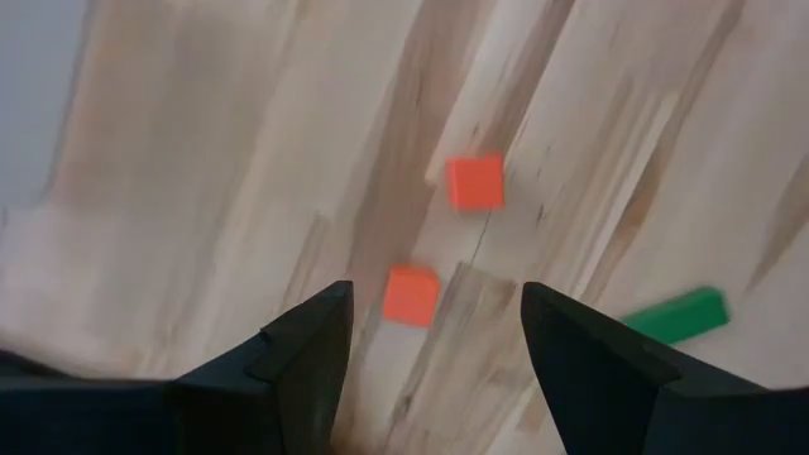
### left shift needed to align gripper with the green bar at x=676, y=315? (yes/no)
no

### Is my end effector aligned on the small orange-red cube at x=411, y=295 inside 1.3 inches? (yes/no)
no

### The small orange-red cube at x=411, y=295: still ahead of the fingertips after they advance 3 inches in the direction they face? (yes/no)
yes

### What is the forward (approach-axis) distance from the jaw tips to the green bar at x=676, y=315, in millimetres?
141

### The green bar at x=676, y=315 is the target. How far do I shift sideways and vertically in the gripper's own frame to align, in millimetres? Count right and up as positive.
(171, -91)

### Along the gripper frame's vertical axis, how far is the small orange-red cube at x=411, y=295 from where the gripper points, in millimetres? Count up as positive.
-67

